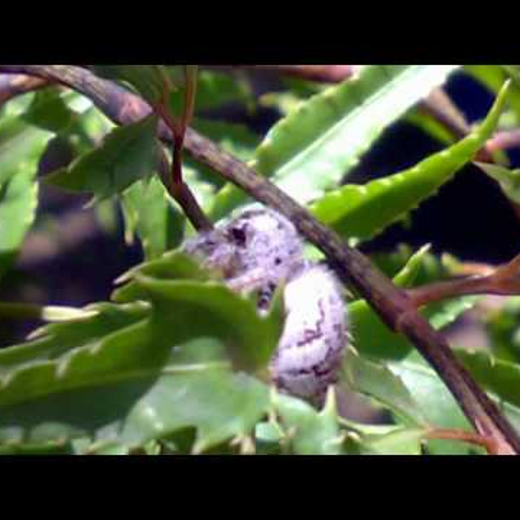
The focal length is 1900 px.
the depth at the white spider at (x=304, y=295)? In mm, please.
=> 125
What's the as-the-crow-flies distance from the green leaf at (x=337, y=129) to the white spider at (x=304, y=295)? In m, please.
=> 0.037
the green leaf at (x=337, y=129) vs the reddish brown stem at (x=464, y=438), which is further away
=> green leaf
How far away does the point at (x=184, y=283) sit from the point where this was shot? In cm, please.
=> 11.6
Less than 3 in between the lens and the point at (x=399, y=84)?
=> nope
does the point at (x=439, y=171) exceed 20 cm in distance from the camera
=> nope
